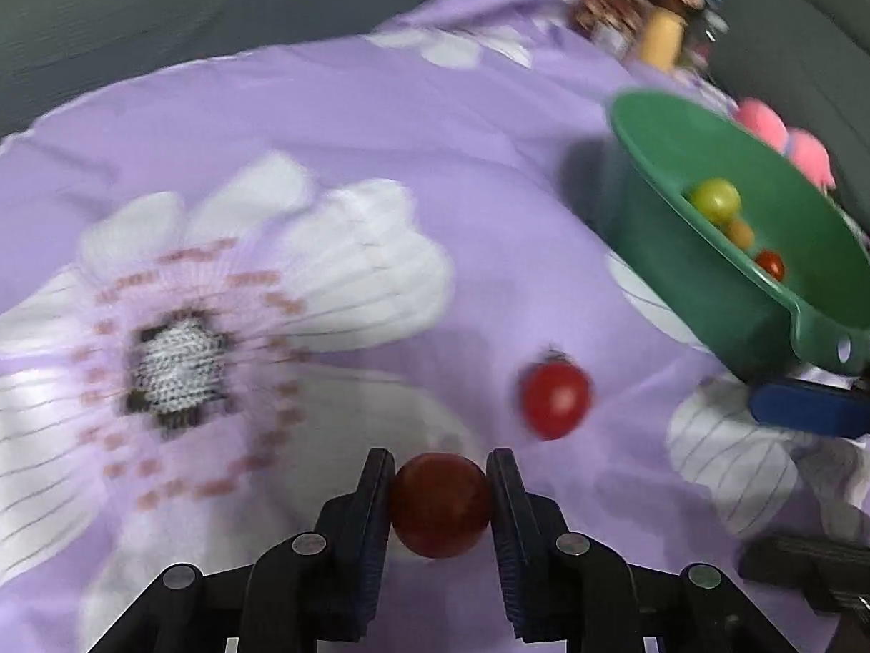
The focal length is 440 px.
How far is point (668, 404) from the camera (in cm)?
16.0
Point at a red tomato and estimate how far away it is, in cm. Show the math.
Location: (555, 389)
Endpoints: (527, 423), (581, 370)
Size in pixels = sqrt((581 - 527)**2 + (423 - 370)**2) = 76 px
True size ~ 2.9 cm
Depth = focal length * true size / size in pixels = 440 * 2.9 / 76 = 16.8 cm
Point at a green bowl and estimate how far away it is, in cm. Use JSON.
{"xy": [765, 327], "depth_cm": 14.4}
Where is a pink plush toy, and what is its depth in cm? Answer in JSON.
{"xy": [758, 118], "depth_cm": 41.0}
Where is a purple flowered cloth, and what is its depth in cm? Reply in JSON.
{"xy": [154, 331], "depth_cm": 14.1}
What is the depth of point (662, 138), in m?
0.251
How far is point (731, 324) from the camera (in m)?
0.157
